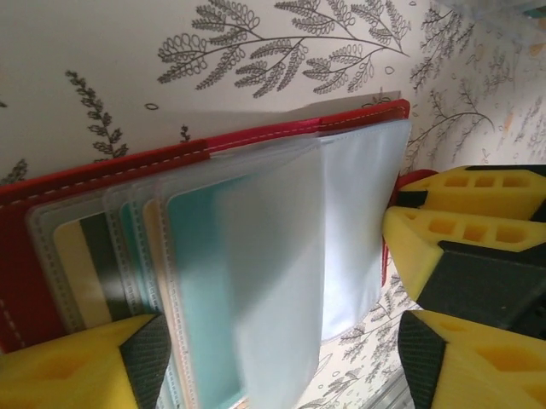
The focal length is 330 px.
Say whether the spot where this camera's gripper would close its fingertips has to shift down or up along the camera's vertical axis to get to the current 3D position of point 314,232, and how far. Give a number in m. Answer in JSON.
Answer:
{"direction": "up", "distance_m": 0.024}

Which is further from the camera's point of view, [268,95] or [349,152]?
[349,152]

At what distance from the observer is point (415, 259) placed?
140 mm

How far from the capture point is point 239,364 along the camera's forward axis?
4.71 inches

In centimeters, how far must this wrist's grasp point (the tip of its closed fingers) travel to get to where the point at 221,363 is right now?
3.4

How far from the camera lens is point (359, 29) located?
4.72 inches

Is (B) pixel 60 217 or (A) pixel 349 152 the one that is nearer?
(B) pixel 60 217

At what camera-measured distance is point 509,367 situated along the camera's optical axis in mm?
69

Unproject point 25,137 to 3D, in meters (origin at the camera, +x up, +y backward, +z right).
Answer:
(0.014, -0.069, -0.052)

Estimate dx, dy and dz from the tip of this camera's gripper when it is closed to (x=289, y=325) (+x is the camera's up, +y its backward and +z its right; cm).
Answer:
(-1.4, -4.0, 0.4)

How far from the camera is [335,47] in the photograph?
0.379ft

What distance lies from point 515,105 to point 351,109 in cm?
19.8

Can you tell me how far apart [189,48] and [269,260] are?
0.068 meters

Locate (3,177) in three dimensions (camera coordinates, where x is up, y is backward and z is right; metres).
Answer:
(0.006, -0.068, -0.057)

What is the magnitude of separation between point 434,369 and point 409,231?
0.076 m

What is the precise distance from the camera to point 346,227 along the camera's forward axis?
141mm

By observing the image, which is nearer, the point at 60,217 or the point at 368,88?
the point at 60,217

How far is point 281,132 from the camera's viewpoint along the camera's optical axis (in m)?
0.109

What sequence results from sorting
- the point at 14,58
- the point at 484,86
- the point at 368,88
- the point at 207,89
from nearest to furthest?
the point at 14,58 → the point at 207,89 → the point at 368,88 → the point at 484,86

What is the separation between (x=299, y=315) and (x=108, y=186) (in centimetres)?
9.2

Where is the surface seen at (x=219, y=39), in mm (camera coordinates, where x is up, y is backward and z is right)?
(44, -88, -15)

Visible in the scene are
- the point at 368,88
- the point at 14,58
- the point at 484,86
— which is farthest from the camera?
the point at 484,86

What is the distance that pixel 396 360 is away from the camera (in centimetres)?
26.3

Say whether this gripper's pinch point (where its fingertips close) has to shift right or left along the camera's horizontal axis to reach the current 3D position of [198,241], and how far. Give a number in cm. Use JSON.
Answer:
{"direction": "left", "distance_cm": 2.3}

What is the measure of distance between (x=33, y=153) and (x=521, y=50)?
28.4cm

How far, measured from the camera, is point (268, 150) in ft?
0.331
